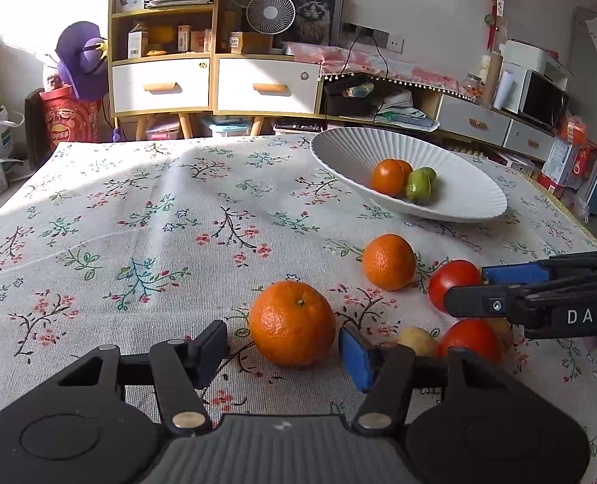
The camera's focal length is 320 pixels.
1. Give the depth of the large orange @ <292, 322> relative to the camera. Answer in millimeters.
132
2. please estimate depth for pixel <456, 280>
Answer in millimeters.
173
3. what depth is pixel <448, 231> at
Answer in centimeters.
26.7
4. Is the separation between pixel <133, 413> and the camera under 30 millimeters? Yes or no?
No
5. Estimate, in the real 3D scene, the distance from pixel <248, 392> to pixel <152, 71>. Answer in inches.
42.7
